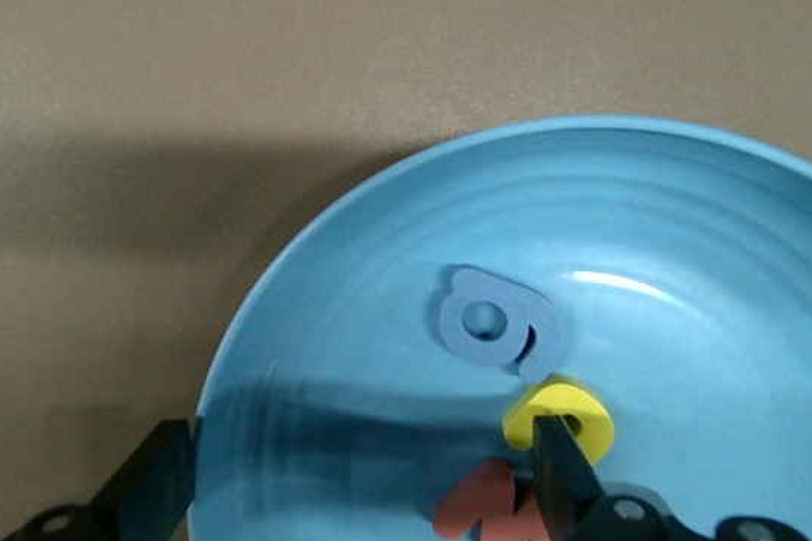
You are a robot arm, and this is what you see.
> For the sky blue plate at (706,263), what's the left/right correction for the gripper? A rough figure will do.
Right: 0.09 m.
